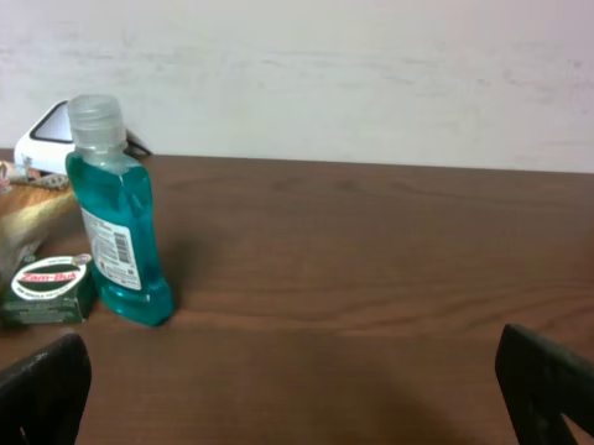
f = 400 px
The spot at pixel x=355, y=235 is how far from the camera, in inches? Answer in JSON. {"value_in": 17.7}
How far does the spot at pixel x=321, y=367 lie from the point of view of this shot, in inches? Answer in JSON. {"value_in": 11.6}
What depth would a depth sensor at the camera report for the spot at pixel x=36, y=357, in inches? Answer in JSON. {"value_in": 3.1}
Please report the distance between the lens and the spot at pixel x=319, y=308. I need it in inches. Answer in JSON. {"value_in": 13.7}
Need depth of the spot at pixel x=444, y=418 from the camera. I need it in inches. Answer in JSON. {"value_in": 10.5}
Compare the depth of the spot at pixel x=296, y=425 and the spot at pixel x=177, y=289; which is closer to the camera? Answer in JSON. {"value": "spot at pixel x=296, y=425"}
